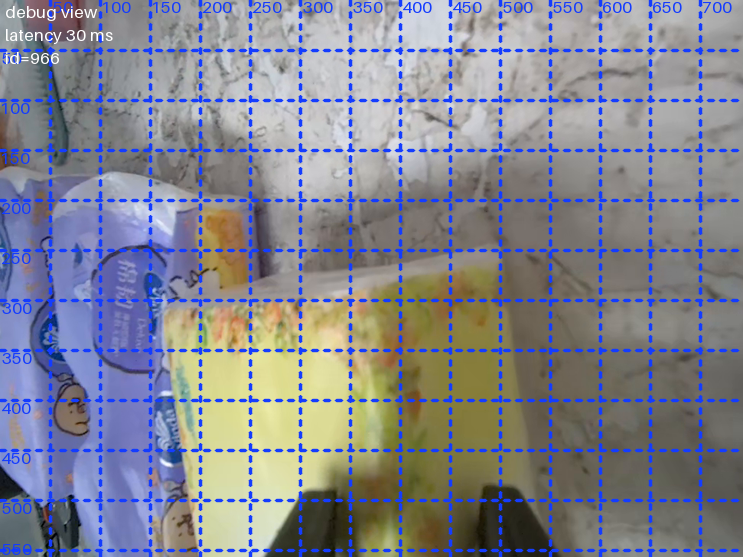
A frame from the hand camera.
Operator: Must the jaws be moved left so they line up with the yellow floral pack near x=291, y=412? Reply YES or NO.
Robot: YES.
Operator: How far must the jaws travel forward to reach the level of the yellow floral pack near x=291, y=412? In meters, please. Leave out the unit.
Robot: 0.009
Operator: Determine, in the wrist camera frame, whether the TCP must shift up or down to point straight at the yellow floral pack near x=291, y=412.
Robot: up
